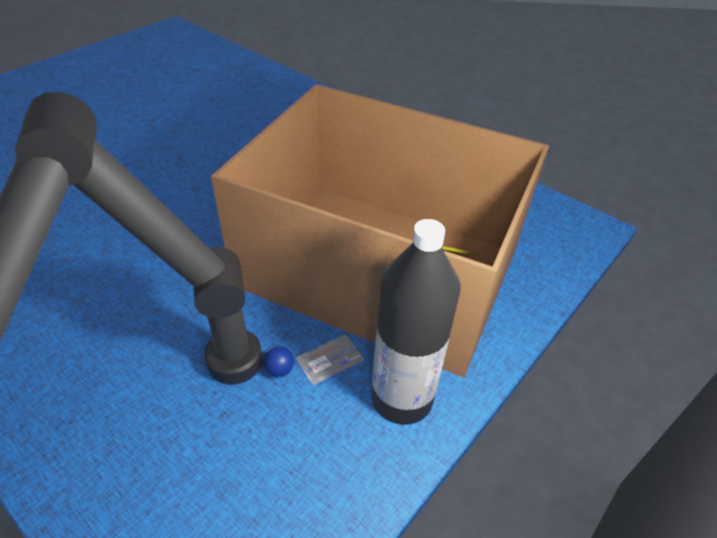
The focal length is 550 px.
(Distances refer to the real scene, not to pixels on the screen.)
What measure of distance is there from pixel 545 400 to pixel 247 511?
1225 millimetres

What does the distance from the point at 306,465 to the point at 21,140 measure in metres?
0.480

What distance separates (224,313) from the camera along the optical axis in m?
0.678

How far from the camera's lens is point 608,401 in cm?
166.8

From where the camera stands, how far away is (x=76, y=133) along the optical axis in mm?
482

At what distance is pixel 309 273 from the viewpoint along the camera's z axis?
0.799m

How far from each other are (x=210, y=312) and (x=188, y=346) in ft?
0.593

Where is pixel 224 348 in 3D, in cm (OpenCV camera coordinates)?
(-18.0, 10.6, 74.3)

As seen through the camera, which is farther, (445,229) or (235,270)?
(445,229)

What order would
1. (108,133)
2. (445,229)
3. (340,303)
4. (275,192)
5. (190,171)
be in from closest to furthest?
(340,303)
(275,192)
(445,229)
(190,171)
(108,133)

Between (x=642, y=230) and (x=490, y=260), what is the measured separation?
1.561 meters

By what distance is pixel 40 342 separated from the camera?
0.820m

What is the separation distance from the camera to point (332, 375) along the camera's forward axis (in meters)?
0.796

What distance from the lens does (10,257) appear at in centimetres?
47.0

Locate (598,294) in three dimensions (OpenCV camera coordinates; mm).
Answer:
(856, 91, 1976)

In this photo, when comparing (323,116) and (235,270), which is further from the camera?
(323,116)

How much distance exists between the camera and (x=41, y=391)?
2.503ft
